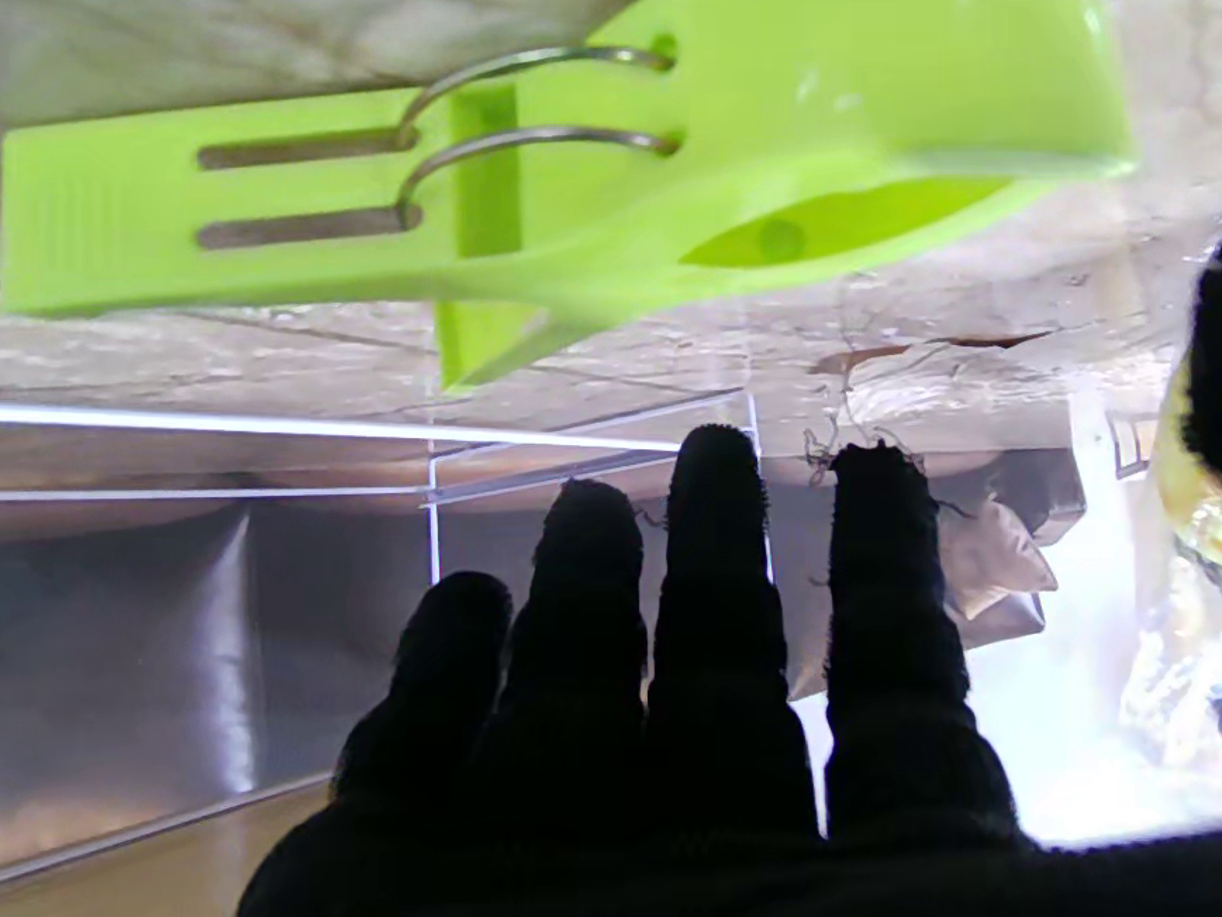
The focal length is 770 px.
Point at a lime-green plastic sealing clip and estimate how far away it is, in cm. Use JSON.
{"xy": [848, 93], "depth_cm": 8.7}
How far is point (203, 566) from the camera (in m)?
0.489
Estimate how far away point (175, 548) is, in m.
0.485
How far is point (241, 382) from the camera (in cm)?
26.7
